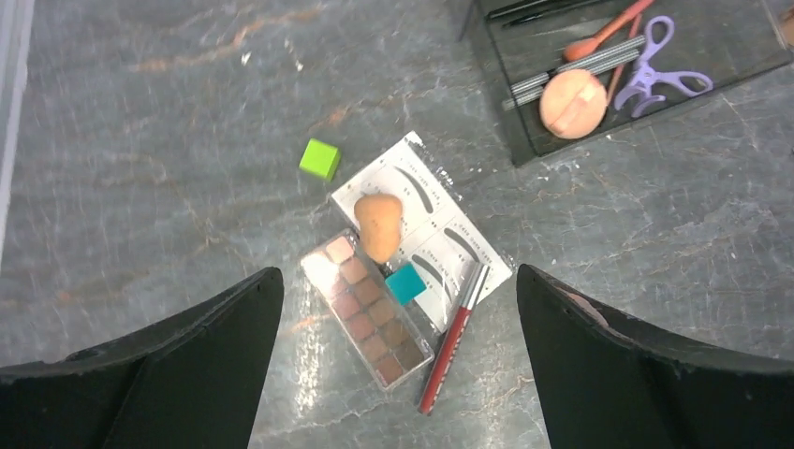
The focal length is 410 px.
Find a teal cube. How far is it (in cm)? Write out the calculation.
Location: (406, 284)
Endpoints: (392, 293), (418, 275)
Size in pixels = sqrt((418 - 392)**2 + (293 - 275)**2) = 32 px
Real size ~ 2.5 cm
Distance from the camera = focal length * real size / size in pixels = 410 * 2.5 / 32 = 32.0 cm
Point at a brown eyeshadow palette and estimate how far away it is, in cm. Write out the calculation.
Location: (343, 273)
Endpoints: (323, 244), (409, 374)
Size in pixels = sqrt((409 - 323)**2 + (374 - 244)**2) = 156 px
Real size ~ 12.9 cm
Distance from the camera = focal length * real size / size in pixels = 410 * 12.9 / 156 = 33.9 cm
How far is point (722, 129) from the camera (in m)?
0.377
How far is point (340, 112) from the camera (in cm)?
35.7
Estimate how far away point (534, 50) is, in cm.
37.1
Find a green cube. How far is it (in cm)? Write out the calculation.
Location: (321, 158)
Endpoints: (305, 152), (337, 166)
Size in pixels = sqrt((337 - 305)**2 + (166 - 152)**2) = 35 px
Real size ~ 2.8 cm
Distance from the camera = focal length * real size / size in pixels = 410 * 2.8 / 35 = 32.8 cm
